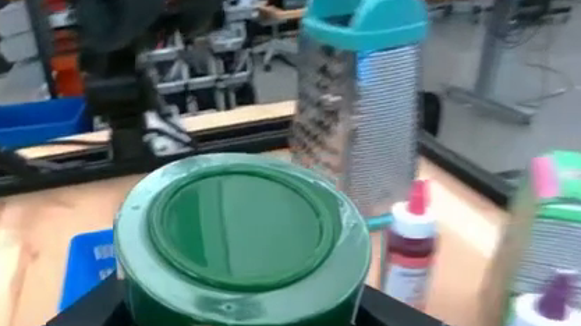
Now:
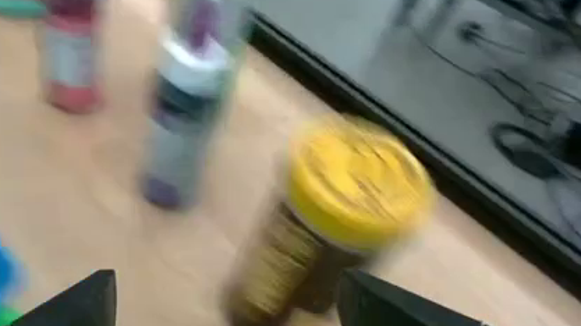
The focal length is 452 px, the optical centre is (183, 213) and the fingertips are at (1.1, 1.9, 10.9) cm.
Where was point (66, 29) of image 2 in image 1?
[398, 262]
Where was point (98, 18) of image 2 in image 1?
[432, 254]
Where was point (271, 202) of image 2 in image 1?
out of view
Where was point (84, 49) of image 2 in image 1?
[416, 277]
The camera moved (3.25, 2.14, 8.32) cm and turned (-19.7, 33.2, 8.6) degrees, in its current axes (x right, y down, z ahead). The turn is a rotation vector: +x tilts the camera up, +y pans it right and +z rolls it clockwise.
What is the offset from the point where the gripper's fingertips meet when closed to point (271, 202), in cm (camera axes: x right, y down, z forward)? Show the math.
Match in image 1: out of view, so can't triangulate
Estimated depth ≈ 16.9 cm
Right of the camera = (x − centre x) × depth ÷ focal length = (271 − 183) × 16.9 ÷ 452 = 3.3 cm
Down from the camera = (y − centre y) × depth ÷ focal length = (202 − 213) × 16.9 ÷ 452 = -0.4 cm
Offset = (right, down, depth) − fingertips = (3.3, -0.4, 16.9) − (1.1, 1.9, 10.9) = (2.2, -2.3, 6.0) cm
Between the fingers? no
